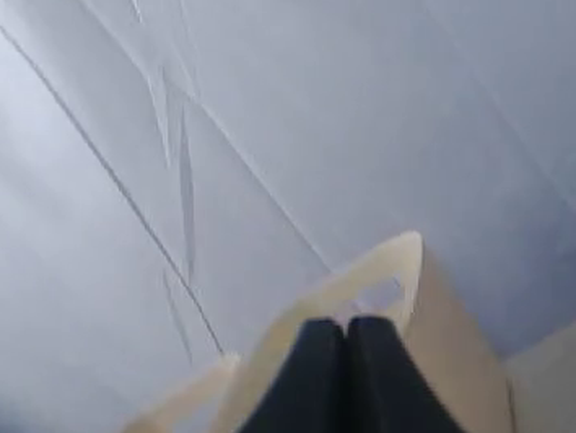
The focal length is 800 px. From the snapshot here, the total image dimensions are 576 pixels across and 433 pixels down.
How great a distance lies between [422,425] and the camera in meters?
0.086

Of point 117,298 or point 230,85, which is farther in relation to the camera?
point 117,298

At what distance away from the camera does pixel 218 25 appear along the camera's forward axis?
0.800m

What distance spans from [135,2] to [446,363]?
1.620ft

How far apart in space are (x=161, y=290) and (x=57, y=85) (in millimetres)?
253

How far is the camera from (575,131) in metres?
0.757

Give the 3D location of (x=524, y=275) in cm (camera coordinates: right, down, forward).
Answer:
(24.6, 6.2, 82.5)

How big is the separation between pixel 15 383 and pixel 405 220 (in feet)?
1.760

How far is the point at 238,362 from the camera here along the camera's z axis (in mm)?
729

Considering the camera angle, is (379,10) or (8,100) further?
(8,100)

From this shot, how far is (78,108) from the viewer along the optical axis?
869 mm

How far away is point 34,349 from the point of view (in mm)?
1007

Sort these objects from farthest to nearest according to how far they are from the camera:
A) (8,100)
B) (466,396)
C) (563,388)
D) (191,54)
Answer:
(8,100) → (191,54) → (563,388) → (466,396)

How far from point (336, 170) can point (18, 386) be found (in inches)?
19.71

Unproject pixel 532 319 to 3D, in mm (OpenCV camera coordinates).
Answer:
(258, 109, 840)

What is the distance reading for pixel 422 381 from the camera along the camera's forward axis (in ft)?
0.317

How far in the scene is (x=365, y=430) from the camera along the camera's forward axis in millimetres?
89

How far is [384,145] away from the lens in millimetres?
808

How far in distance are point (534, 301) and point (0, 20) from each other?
0.632 metres

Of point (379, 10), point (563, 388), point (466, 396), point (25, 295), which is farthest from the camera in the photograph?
point (25, 295)

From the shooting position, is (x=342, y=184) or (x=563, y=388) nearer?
(x=563, y=388)

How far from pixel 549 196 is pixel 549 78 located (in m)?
0.120

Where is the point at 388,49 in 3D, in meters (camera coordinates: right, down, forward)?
(0.098, -0.163, 0.770)
